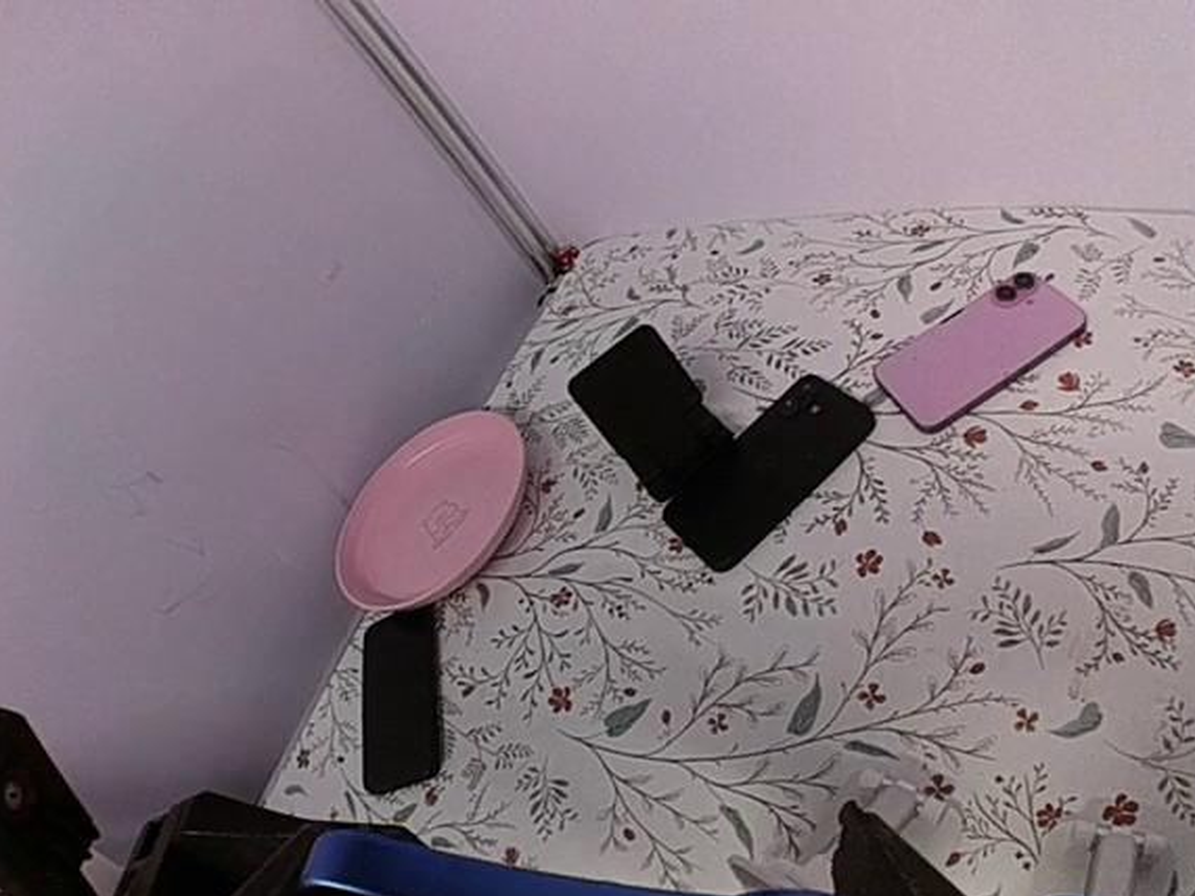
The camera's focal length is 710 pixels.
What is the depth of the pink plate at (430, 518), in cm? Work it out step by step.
Real span ≈ 19.6 cm
Edge pixels: (348, 598), (516, 430)
Span in pixels = √((516 - 348)² + (598 - 430)²) = 238 px
Distance = focal length · real span / span in pixels = 710 · 19.6 / 238 = 58.5 cm
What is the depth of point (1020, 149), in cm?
41.8
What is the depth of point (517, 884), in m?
0.07
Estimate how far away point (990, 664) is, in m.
0.32
